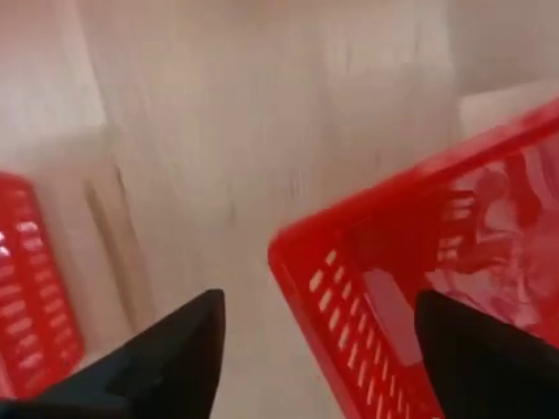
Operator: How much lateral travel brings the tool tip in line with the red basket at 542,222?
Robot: right: 87 millimeters
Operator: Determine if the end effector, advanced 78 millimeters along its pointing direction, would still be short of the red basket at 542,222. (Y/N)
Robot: N
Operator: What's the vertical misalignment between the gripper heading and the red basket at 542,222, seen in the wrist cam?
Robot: up: 4 millimeters
